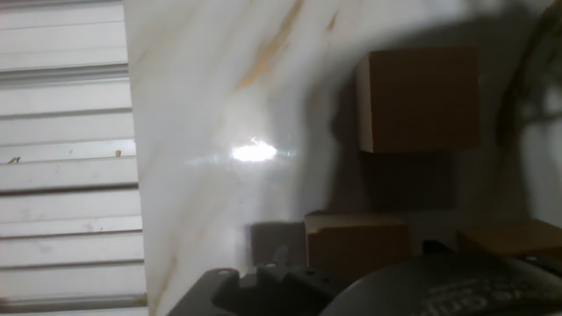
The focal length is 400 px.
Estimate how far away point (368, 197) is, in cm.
23.7
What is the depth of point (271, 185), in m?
0.237
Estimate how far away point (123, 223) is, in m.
0.240
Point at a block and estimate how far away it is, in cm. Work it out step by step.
Pixel: (418, 97)
Edges: (415, 49), (420, 151)
Size in the image = √((420 - 415)² + (151 - 49)²) = 102 px
Actual size ≈ 4.8 cm
Depth = focal length · actual size / size in the image = 400 · 4.8 / 102 = 18.8 cm
